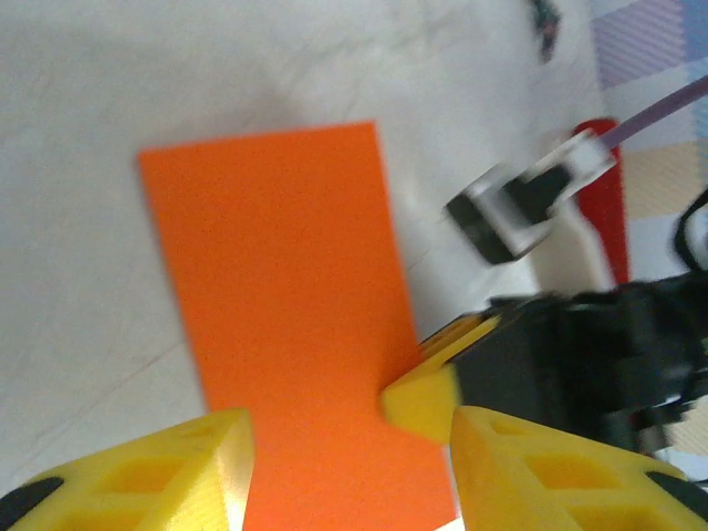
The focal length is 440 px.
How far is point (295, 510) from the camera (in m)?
0.178
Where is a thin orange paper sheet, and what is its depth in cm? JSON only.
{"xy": [273, 224], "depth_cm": 16.9}
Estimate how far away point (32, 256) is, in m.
0.128
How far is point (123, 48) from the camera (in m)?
0.148
